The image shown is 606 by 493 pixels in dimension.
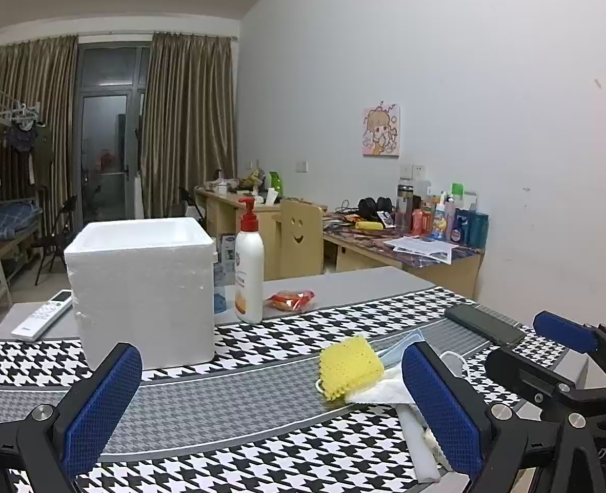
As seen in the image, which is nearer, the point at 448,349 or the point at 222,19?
the point at 448,349

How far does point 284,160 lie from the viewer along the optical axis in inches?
109.06

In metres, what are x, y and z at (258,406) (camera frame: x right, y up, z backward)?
(-0.045, -0.173, -0.309)

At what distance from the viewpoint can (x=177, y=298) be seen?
0.335m

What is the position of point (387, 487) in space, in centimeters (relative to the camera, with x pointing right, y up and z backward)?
(7.9, -20.4, -20.7)

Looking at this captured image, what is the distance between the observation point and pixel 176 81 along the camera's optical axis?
326.5 cm

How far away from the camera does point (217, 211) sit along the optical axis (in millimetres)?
2803

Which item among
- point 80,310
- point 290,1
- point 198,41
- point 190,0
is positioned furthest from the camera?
point 198,41

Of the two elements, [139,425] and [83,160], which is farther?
[83,160]

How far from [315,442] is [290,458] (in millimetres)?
32

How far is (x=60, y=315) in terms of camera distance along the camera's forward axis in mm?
415

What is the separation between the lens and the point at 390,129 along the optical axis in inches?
64.64

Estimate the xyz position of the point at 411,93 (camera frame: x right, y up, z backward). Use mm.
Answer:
(595, 812, -1477)

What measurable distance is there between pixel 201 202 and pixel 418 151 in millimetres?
2552

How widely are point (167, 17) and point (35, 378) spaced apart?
4357 mm

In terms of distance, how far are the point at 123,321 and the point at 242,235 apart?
223mm

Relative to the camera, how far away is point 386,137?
1.674 meters

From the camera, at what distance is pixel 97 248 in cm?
28.6

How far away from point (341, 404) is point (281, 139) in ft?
8.957

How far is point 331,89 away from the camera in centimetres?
206.4

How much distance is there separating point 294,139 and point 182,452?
2.599 meters

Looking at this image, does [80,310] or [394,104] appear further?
[394,104]

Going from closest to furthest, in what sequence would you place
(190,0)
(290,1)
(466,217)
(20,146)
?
(466,217)
(20,146)
(290,1)
(190,0)
